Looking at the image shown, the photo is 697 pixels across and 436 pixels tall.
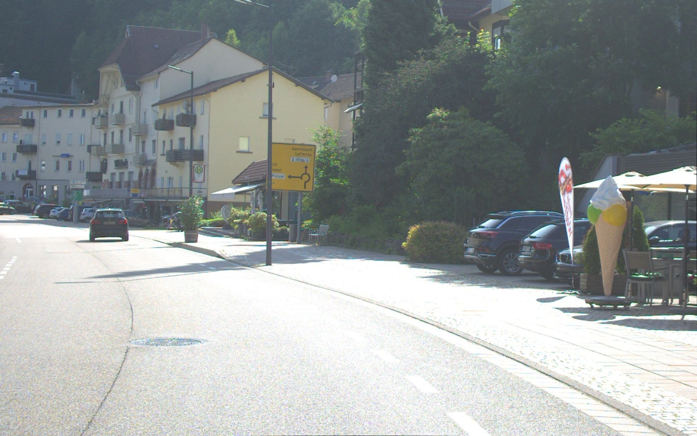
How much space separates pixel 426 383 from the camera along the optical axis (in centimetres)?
1054

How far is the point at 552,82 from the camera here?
40.8 meters

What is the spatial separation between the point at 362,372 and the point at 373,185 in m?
39.8

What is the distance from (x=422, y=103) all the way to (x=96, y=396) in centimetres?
3467

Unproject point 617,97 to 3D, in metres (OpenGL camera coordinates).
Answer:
(8.52, 3.60, -39.08)

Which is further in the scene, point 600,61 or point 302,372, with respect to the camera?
point 600,61

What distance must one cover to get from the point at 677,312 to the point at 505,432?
37.5 ft

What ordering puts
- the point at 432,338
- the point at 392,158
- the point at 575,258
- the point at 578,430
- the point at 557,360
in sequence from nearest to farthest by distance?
1. the point at 578,430
2. the point at 557,360
3. the point at 432,338
4. the point at 575,258
5. the point at 392,158

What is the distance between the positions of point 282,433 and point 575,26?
34836 mm

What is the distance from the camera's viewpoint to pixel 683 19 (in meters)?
39.7

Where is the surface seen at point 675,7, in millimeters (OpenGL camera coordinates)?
(10214, 6347, -38575)

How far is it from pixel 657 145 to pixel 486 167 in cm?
686

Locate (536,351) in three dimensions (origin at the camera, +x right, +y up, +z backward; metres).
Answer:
(2.00, -1.44, -13.06)

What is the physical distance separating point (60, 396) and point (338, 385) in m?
2.31

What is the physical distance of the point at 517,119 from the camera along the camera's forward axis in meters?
41.9

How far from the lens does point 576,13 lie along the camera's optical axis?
40.3 metres

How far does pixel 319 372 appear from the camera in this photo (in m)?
11.4

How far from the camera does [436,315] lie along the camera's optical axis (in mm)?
17357

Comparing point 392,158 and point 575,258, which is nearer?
point 575,258

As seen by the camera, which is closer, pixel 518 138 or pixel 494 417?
pixel 494 417

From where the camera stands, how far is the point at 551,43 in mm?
42214

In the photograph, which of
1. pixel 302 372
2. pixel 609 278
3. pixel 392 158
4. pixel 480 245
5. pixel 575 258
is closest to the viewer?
pixel 302 372

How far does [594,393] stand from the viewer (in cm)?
1013
